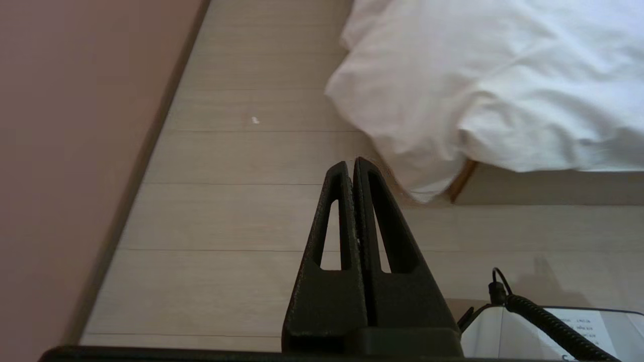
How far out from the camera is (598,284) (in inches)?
29.92

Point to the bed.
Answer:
(461, 182)

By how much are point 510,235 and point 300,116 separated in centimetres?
69.3

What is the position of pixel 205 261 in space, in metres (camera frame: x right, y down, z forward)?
(-0.289, 0.184, 0.805)

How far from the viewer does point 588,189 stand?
810 millimetres

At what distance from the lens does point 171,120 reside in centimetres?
106.6

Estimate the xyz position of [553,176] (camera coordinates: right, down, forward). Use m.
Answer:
(0.530, -0.022, 0.752)

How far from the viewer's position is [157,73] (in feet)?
3.35

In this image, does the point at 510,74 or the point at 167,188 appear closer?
the point at 510,74

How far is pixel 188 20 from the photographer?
1234mm

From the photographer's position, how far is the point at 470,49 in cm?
40.1

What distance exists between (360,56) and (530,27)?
241 millimetres

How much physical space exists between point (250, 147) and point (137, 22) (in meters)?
0.46

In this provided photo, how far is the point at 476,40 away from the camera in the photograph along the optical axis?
0.40 metres

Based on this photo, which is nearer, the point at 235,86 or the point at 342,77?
the point at 342,77

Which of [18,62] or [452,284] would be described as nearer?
[18,62]

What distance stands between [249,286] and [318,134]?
1.618 feet

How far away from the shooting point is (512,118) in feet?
1.24
